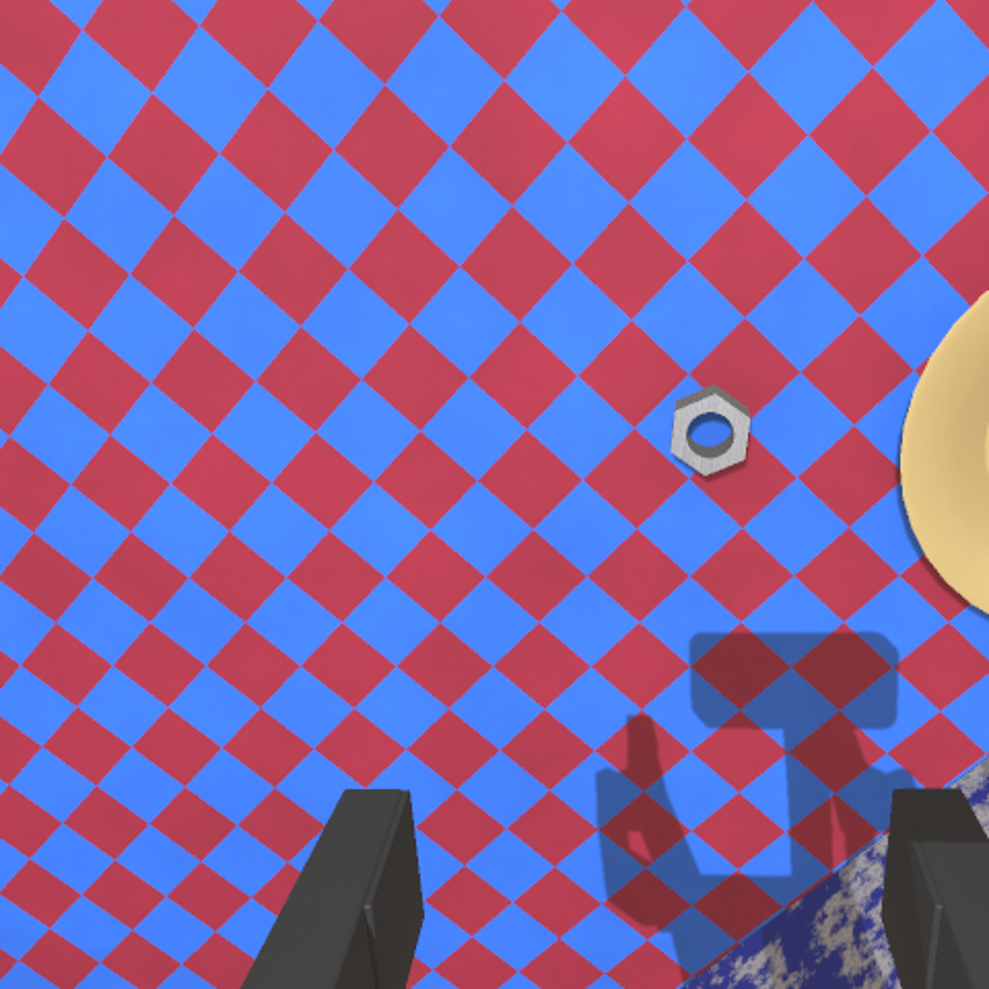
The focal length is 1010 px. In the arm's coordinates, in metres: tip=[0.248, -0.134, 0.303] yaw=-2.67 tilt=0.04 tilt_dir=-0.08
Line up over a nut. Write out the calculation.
Nut: pixel (720, 452)
Spot straight below the gripper: (669, 387)
Offset right in the image ≈ 0.017 m
Offset up in the image ≈ -0.021 m
Image right, in the arm's axes = (cos(yaw), sin(yaw)) = (cos(-2.67), sin(-2.67)) = (-0.891, -0.454)
Image up, in the arm's axes = (-sin(yaw), cos(yaw)) = (0.454, -0.891)
Move = offset right × image right + offset up × image up = 0.017 × (-0.891, -0.454) + (-0.021) × (0.454, -0.891) = (-0.025, 0.011) m
Goal = tip + move = (0.248, -0.134) + (-0.025, 0.011) = (0.223, -0.123) m
Length of the move = √((-0.025)² + 0.011²) = 0.027 m
Already lined up (within 0.02 m)? 0.027 ≥ 0.02, so no
